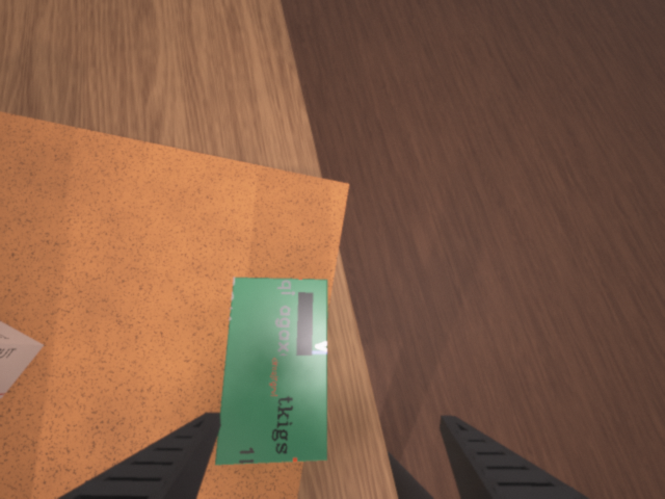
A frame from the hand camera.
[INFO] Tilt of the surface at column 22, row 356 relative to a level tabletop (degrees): 90
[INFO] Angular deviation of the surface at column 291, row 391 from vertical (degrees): 90
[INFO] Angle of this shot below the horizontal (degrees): 70
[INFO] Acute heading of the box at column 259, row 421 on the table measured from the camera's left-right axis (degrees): 90
